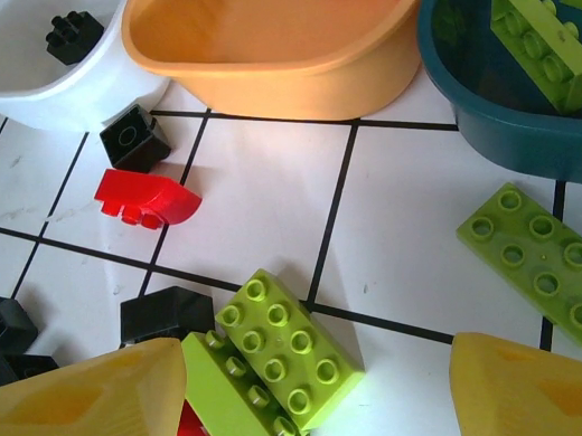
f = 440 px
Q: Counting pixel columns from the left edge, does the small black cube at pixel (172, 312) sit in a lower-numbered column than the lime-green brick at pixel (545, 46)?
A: yes
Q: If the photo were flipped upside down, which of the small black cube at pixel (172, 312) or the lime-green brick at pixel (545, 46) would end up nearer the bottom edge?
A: the lime-green brick
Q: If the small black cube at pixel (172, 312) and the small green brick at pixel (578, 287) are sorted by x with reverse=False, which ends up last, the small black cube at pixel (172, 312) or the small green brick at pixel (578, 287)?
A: the small green brick
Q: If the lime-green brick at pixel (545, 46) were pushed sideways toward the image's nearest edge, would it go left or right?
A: right
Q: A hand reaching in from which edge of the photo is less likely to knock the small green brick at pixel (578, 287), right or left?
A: left
